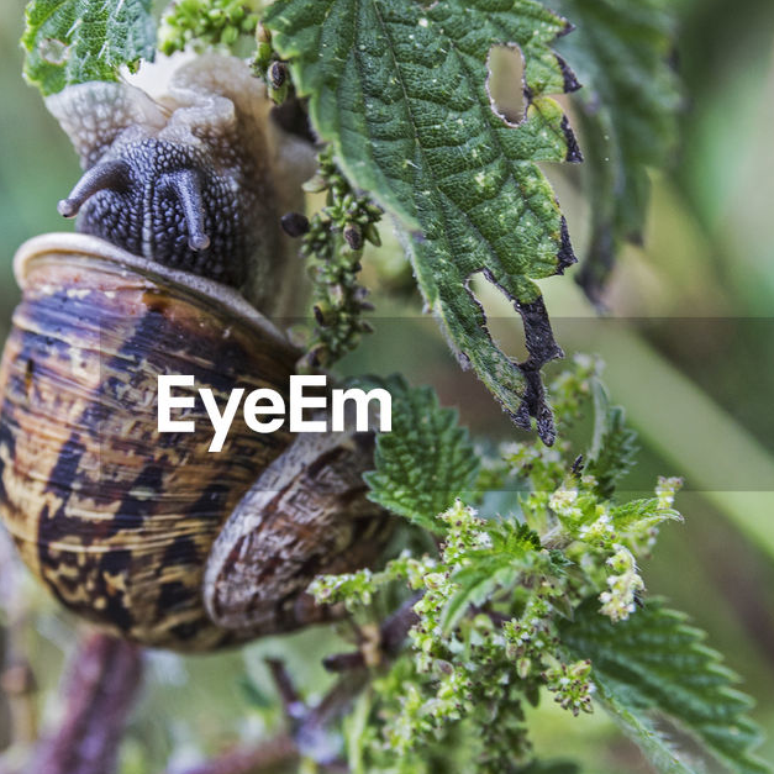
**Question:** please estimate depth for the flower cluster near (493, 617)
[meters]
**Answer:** 0.11 m

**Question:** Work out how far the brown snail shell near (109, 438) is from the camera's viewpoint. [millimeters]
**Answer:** 128 mm

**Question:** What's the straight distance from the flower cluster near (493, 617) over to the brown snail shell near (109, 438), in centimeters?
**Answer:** 3 cm

